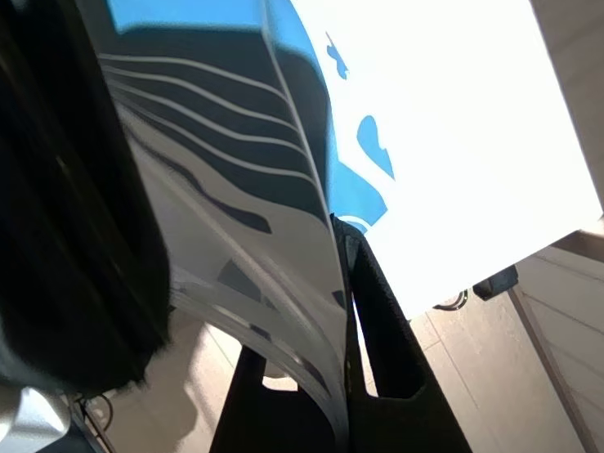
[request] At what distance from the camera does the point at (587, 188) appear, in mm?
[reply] approximately 293 millimeters
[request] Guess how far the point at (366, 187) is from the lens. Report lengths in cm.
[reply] approximately 27.3 centimeters
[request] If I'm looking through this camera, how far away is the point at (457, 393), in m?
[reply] approximately 1.171 meters
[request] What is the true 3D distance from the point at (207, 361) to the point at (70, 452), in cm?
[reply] approximately 64.3 centimeters
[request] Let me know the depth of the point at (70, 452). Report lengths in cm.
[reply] approximately 40.9 centimeters
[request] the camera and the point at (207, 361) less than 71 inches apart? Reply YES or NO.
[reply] YES
